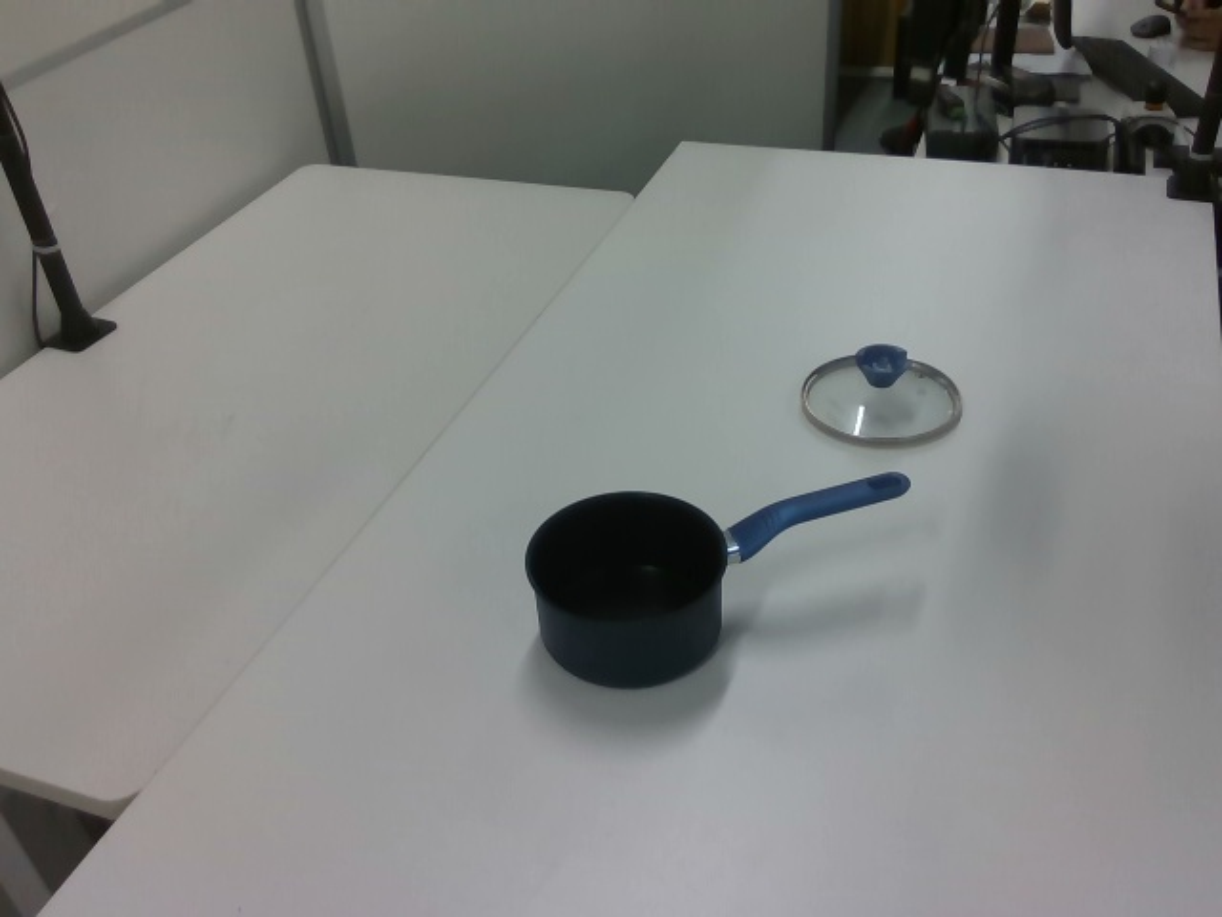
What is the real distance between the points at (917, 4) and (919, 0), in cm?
0.3
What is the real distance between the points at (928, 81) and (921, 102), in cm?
1.9
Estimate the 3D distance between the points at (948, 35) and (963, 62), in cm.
9.7
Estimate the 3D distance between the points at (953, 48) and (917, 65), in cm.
10.3
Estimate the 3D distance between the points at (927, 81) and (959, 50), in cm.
10.0
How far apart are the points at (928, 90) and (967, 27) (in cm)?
10.2
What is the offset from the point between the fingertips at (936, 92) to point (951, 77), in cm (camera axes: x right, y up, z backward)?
2.3, 2.4, -3.0
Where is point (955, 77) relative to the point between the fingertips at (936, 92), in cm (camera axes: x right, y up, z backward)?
2.6, 2.3, -2.8
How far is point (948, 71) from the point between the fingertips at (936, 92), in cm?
4.5
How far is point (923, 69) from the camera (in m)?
1.01
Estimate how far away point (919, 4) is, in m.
0.98
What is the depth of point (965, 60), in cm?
109.0
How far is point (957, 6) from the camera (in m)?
1.00
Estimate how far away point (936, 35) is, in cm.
98.0
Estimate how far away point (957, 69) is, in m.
1.10
